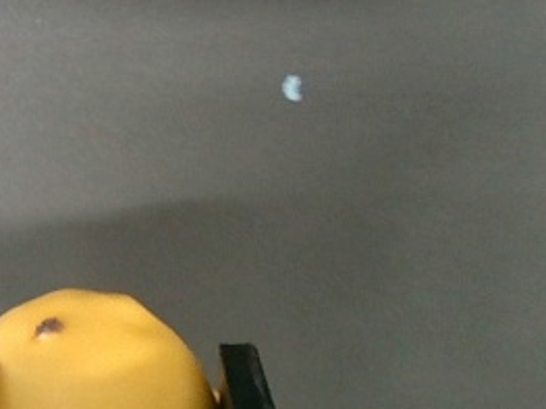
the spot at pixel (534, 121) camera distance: 21.7cm
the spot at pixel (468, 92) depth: 21.0cm
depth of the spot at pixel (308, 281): 23.1cm
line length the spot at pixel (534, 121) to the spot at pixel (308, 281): 7.2cm
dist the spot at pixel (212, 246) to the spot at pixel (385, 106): 5.8cm
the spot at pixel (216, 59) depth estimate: 19.6cm
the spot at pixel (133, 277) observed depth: 22.2cm
